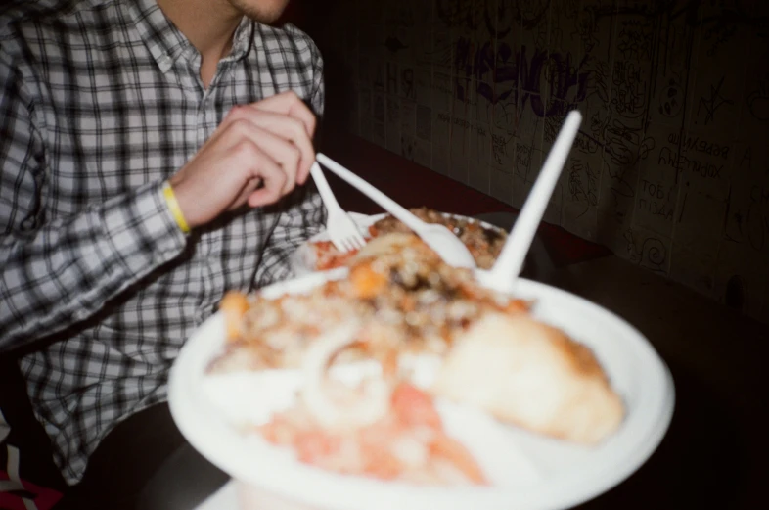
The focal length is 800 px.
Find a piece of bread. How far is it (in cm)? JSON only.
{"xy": [531, 380], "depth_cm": 37.5}
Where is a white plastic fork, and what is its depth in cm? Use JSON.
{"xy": [531, 211], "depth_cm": 46.2}
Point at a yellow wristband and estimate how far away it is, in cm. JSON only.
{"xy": [175, 208], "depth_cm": 60.8}
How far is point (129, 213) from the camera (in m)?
0.606
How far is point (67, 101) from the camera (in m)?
0.714
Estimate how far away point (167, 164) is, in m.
0.773
